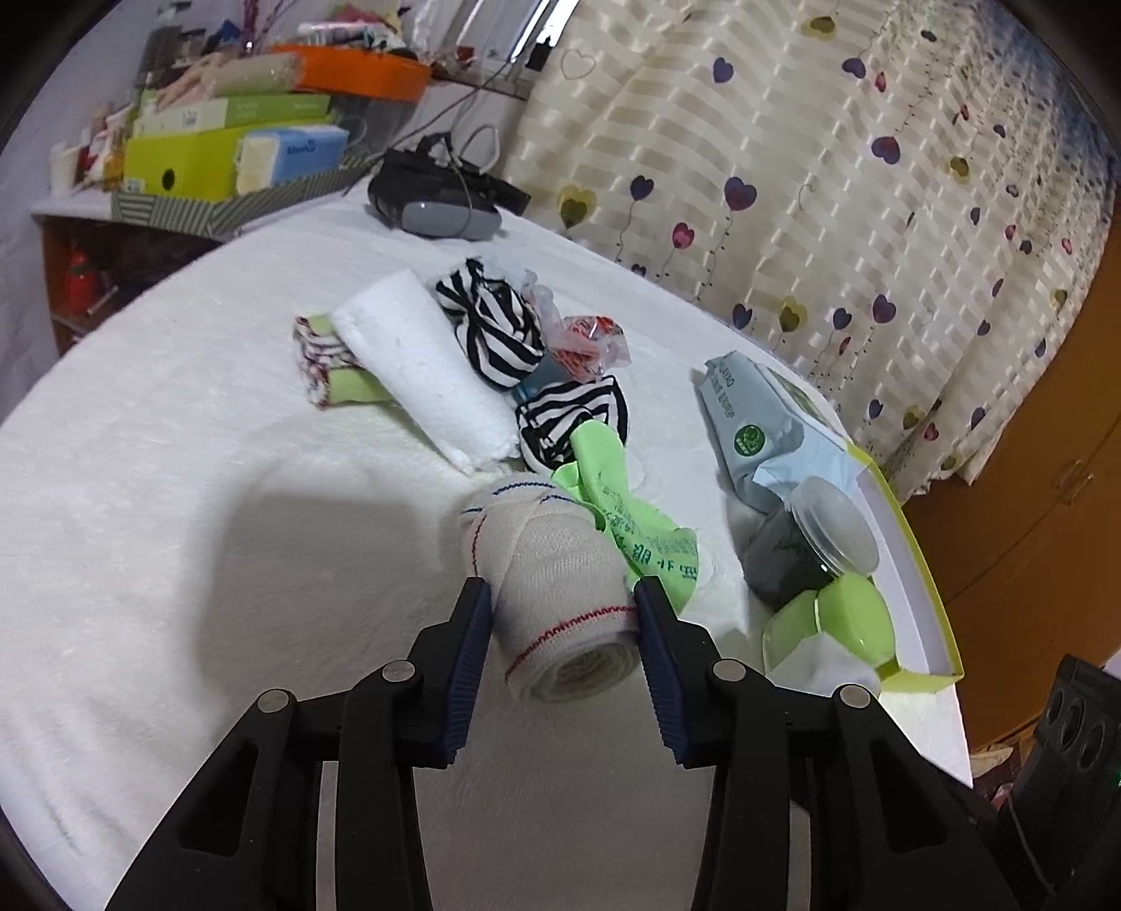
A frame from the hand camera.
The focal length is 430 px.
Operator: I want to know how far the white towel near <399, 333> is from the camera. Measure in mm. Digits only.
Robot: 164
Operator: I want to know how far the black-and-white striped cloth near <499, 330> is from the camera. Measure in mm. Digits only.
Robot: 179
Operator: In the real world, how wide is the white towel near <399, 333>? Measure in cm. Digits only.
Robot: 3.5
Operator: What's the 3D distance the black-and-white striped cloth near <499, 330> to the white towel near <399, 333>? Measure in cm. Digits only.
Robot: 4.4
